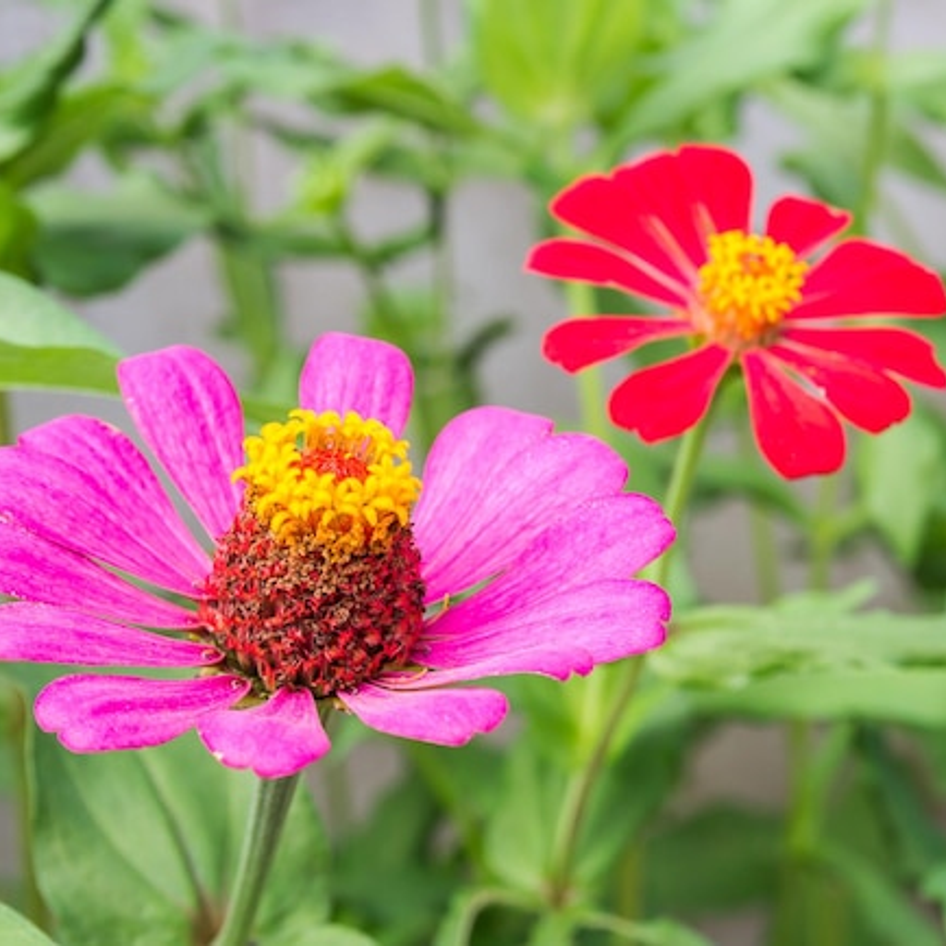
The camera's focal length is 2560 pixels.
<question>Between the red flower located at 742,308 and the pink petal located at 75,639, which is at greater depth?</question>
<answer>Farther: the red flower</answer>
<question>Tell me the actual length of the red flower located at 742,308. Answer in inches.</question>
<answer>Looks like 1.9 inches.</answer>
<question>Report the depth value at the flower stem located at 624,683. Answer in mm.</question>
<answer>310 millimeters or so.</answer>
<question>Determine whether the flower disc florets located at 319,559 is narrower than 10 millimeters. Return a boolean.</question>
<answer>false</answer>
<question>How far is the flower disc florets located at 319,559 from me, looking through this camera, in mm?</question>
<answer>It's roughly 270 millimeters from the lens.</answer>
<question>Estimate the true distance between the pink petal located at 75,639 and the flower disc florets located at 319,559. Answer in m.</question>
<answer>It comes to 0.033 meters.</answer>
